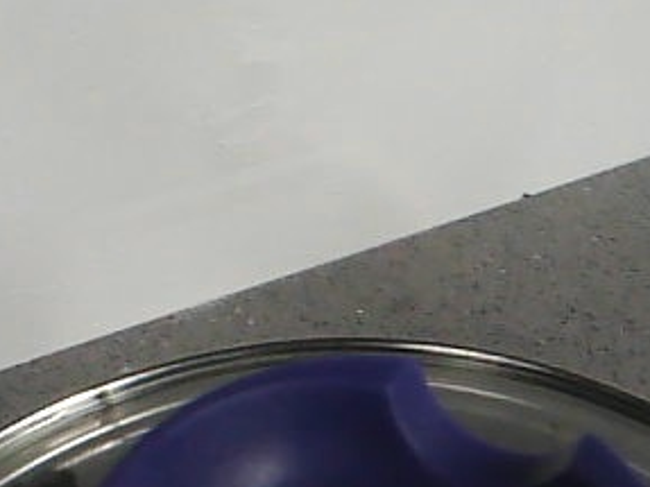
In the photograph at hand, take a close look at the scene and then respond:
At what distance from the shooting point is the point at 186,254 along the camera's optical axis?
429 mm

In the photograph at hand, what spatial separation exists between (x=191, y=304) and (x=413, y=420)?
1.059 ft

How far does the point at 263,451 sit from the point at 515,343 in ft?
1.041

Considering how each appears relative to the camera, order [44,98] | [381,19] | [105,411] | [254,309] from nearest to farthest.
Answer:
[105,411] → [44,98] → [381,19] → [254,309]

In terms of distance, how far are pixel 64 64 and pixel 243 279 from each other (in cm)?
12.7

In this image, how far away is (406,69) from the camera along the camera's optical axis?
431 millimetres

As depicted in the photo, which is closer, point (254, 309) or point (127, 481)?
point (127, 481)

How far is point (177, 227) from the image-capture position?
0.419 m

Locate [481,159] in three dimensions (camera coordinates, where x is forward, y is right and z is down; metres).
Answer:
(0.483, 0.068, -0.037)

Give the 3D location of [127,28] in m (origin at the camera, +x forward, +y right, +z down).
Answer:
(0.363, -0.063, -0.069)

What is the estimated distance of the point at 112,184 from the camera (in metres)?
0.393

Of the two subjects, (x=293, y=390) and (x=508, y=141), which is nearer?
(x=293, y=390)

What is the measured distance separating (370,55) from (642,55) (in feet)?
0.489

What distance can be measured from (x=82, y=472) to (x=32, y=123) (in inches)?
8.00

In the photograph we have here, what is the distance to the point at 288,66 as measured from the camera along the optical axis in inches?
15.86

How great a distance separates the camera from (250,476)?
0.408 feet

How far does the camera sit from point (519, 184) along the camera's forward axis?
1.662 ft

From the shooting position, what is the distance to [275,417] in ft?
0.419

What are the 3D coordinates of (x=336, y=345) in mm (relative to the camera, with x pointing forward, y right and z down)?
(246, 3, 23)

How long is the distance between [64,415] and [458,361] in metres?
0.068

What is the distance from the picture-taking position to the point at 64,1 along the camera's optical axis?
34.7 cm

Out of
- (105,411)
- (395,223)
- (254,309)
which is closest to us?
(105,411)

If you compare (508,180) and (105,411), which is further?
(508,180)
